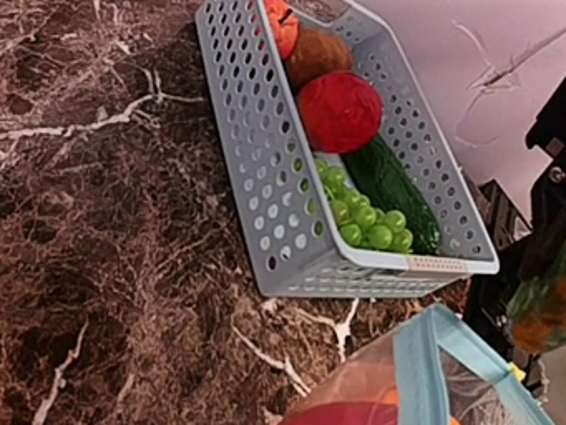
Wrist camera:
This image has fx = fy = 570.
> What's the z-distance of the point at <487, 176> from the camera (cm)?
It's roughly 80.8 cm from the lens.
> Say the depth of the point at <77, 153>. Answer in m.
Looks like 0.331 m.
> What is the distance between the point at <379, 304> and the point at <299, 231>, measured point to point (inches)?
Estimated: 5.7 in.
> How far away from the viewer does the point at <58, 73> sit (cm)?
35.0 cm from the camera.
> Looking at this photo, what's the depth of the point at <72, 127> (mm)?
Its depth is about 337 mm.
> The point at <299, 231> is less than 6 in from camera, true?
no
